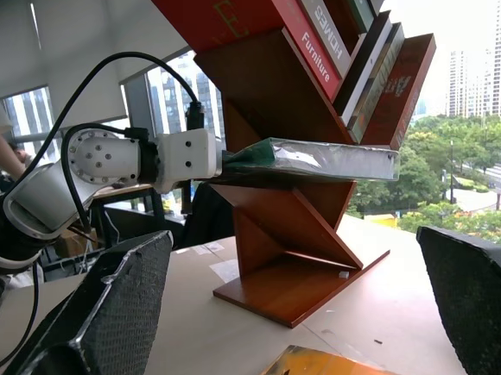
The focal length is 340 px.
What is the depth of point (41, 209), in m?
0.316
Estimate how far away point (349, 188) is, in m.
0.513
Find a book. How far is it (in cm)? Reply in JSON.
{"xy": [385, 131], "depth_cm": 40.8}
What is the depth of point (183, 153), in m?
0.328
